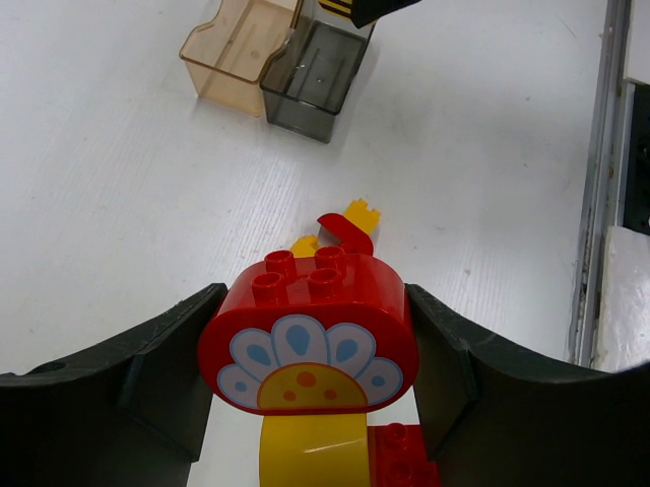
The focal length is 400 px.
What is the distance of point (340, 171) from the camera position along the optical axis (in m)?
0.42

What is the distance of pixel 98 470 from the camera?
0.07 m

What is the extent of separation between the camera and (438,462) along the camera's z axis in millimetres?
101

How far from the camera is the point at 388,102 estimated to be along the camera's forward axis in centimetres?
45.3

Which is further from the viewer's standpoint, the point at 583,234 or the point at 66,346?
the point at 583,234

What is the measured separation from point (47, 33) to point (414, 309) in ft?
1.69

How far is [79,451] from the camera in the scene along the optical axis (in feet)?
0.21

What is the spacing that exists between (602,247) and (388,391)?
439 millimetres

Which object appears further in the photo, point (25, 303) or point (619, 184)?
point (619, 184)

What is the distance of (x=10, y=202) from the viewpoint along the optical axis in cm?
37.7

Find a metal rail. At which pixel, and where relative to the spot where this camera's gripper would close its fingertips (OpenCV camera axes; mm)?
[599, 183], offset (324, -94, 311)

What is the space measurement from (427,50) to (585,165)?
23.3 cm

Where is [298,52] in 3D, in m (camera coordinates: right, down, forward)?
(-0.034, -0.221, 0.444)

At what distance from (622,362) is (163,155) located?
51.9cm

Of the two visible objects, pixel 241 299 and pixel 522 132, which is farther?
pixel 522 132

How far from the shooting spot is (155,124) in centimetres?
41.4

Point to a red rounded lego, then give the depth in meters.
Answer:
(307, 346), 0.110 meters

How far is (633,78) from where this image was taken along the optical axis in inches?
19.47

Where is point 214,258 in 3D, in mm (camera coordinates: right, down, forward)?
(-110, 9, 387)
